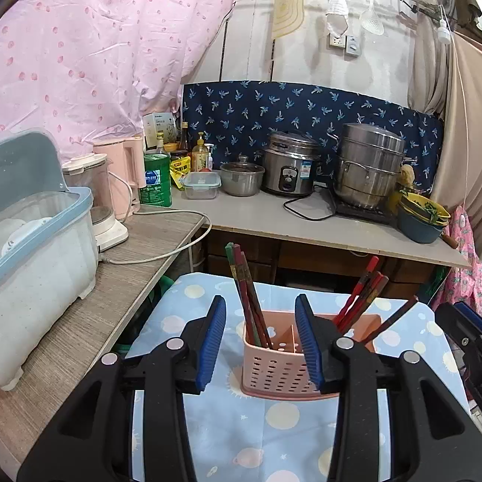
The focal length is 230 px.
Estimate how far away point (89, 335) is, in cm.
27.6
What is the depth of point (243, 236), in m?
0.832
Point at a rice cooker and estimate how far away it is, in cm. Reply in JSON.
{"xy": [292, 158], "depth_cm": 86.5}
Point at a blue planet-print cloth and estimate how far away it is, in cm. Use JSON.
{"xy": [233, 422], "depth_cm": 25.4}
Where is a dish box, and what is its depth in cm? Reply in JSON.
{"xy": [276, 373], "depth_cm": 25.6}
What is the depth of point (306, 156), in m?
0.878
